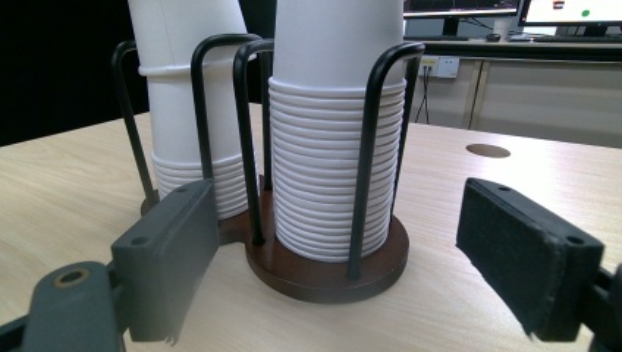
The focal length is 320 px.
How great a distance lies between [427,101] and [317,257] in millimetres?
1600

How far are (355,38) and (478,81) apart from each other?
1.566 m

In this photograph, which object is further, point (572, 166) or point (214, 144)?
point (572, 166)

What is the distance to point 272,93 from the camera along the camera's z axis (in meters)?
0.165

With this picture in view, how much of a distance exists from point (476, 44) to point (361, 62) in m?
1.463

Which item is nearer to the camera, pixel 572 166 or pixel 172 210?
pixel 172 210

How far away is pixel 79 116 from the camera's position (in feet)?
2.572

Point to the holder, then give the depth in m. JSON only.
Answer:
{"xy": [323, 276], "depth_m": 0.174}

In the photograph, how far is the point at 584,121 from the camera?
129.9 cm

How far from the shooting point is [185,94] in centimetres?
19.2

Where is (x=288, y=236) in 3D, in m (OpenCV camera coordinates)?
(-0.013, 0.036, 0.190)

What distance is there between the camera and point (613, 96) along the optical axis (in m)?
1.229

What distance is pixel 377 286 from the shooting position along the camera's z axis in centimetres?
17.4

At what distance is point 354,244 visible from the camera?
0.162 meters

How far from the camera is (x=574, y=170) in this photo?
0.334 meters

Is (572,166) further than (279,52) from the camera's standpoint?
Yes

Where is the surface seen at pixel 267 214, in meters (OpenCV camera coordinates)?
(-0.031, 0.029, 0.232)
